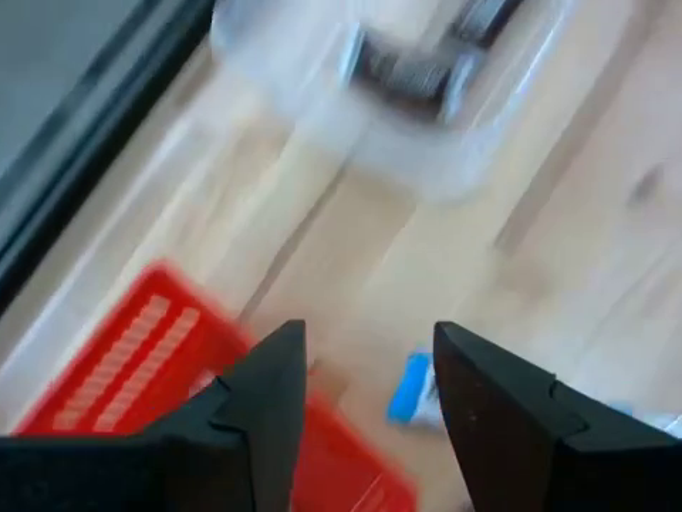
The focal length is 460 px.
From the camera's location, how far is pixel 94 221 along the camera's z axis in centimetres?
28.9

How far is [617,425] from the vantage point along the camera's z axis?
6.1 cm

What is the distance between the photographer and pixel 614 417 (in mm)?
64

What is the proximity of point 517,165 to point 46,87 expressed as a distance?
326 mm

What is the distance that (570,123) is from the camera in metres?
0.246

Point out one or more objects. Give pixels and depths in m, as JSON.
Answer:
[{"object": "red bin", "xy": [142, 371], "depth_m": 0.237}]

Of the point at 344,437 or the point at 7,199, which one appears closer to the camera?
the point at 344,437

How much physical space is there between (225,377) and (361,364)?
0.167 m

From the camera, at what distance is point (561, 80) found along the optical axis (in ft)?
0.829

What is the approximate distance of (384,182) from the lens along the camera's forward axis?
0.257 meters

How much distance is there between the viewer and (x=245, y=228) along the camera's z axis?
0.267 m

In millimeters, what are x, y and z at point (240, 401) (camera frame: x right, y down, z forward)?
(-15, 21, 66)

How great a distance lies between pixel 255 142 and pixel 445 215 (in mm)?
122

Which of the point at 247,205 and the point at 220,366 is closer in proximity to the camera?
the point at 220,366

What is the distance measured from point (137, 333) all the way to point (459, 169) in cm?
18.6

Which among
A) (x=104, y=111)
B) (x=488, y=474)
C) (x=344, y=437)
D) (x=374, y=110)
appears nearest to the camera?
(x=488, y=474)

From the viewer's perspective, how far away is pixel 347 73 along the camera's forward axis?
269 millimetres

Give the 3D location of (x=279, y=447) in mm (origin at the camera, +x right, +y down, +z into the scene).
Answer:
(-10, 31, 74)
